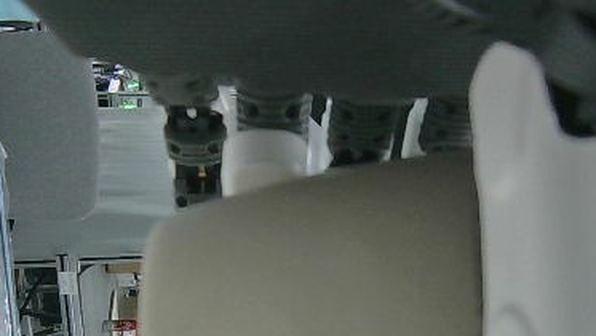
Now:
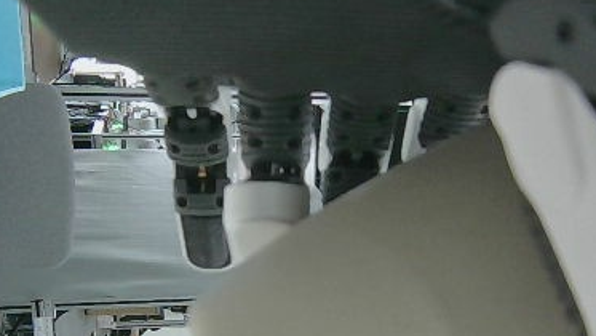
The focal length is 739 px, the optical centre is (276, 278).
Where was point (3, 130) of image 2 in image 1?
[28, 80]
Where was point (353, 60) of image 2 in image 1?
on the gripper
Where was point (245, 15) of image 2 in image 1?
on the gripper
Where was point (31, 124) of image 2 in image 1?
[55, 73]
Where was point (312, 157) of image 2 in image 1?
out of view
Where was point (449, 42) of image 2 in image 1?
on the gripper
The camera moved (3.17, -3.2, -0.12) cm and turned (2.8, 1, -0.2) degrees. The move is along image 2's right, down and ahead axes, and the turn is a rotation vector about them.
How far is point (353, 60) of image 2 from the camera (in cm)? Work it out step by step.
In image 1: it moves with the camera, so can't triangulate
Estimated depth ≈ 9.7 cm
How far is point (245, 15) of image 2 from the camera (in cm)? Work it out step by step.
In image 1: it moves with the camera, so can't triangulate
Estimated depth ≈ 8.8 cm
